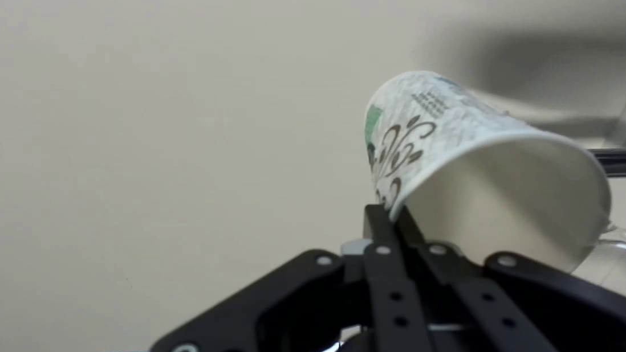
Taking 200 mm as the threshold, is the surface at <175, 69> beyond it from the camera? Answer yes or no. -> yes
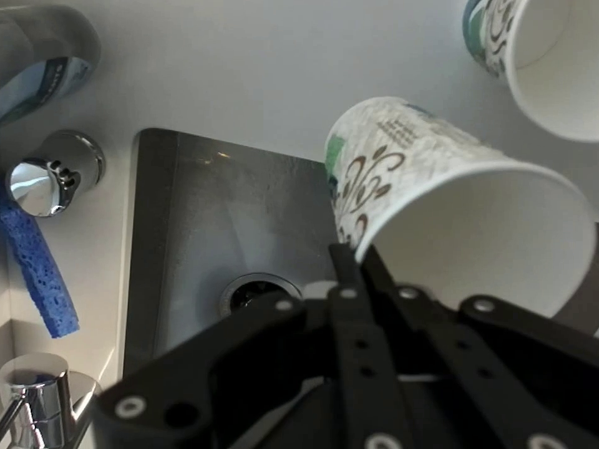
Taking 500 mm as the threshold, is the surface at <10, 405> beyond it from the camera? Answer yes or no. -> no
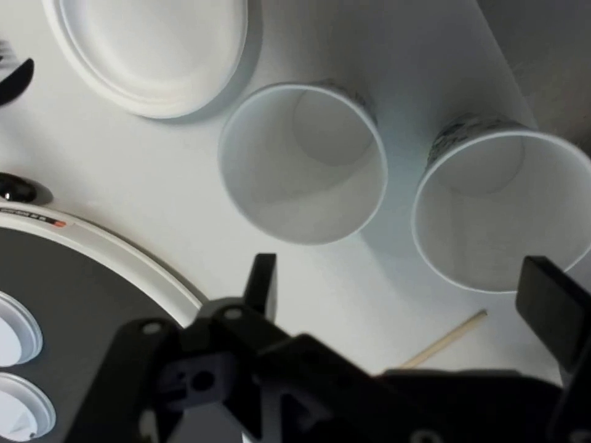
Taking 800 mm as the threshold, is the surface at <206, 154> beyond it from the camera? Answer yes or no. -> no
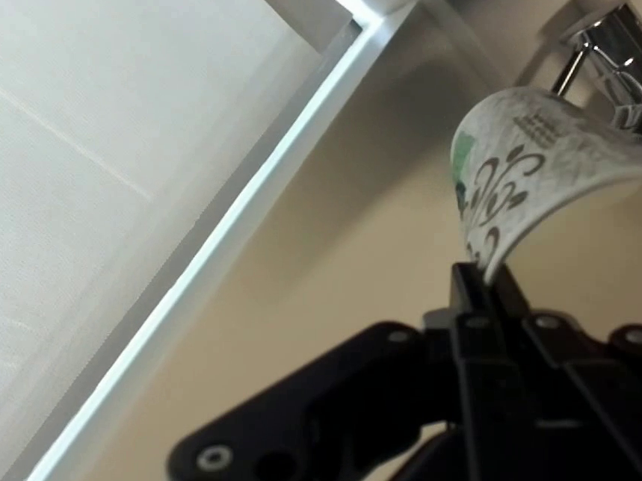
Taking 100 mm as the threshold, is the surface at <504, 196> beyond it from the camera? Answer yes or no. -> yes
